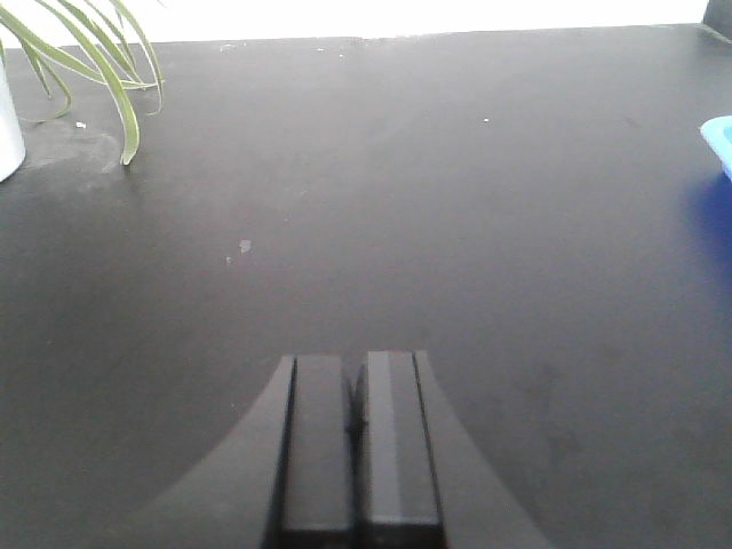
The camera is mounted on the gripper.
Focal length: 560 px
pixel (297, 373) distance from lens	10.9cm
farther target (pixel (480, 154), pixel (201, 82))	pixel (201, 82)
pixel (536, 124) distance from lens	51.9cm
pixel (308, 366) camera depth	11.1cm
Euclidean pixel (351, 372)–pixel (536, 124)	33.2cm
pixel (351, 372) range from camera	29.7cm
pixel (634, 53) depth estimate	65.9cm
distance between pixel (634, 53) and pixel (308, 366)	68.9cm
